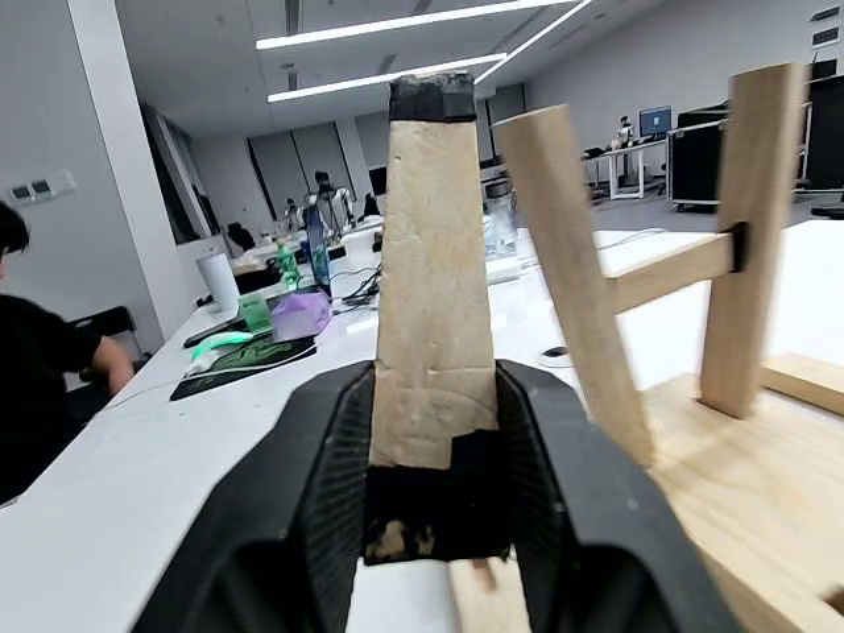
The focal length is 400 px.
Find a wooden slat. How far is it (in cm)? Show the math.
Position in the image: (766, 98)
Opposite edges: (727, 413), (771, 68)
Span in pixels = √((771 − 727)² + (413 − 68)²) = 348 px
Actual span ≈ 21.5 cm
Distance from the camera = focal length × actual span / span in pixels = 400 × 21.5 / 348 = 24.7 cm
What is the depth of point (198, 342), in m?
0.947
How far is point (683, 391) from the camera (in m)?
0.311
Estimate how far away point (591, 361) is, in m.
0.235
